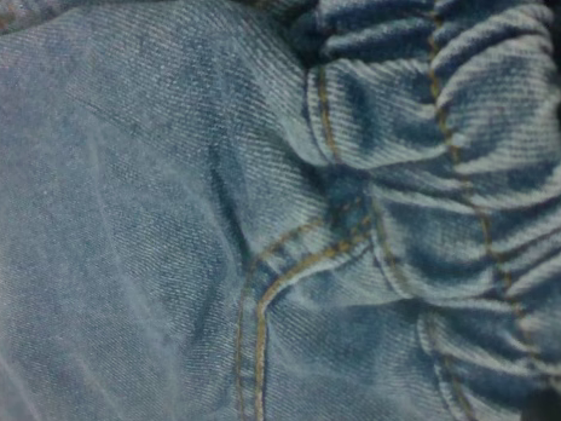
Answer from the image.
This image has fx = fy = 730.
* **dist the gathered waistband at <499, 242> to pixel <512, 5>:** 3 cm
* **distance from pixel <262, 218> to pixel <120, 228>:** 6 cm
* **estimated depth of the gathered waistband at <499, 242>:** 11 cm
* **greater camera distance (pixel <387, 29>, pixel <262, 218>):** Pixel <262, 218>
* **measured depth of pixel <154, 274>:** 18 cm
